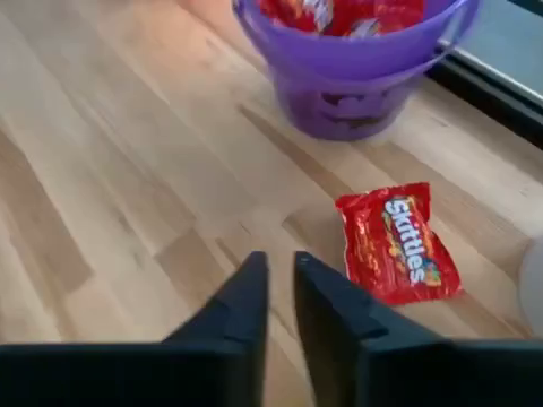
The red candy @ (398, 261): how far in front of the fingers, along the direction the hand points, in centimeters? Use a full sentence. Ignoring sideways offset, the red candy @ (398, 261) is ahead of the fingertips along the gripper's pointing direction by 12 cm.
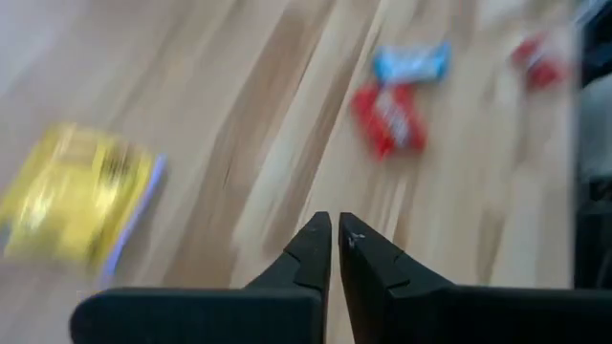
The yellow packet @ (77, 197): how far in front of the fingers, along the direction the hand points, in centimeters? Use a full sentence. Ignoring sideways offset, the yellow packet @ (77, 197) is ahead of the fingertips along the gripper's pointing direction by 8 cm.
